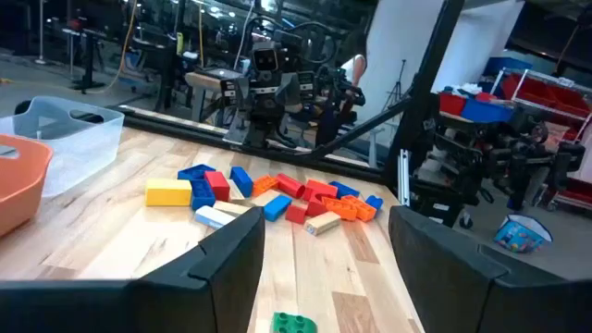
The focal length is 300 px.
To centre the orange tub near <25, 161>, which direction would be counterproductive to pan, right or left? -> Right
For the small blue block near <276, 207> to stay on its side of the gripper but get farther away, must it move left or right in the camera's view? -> Left
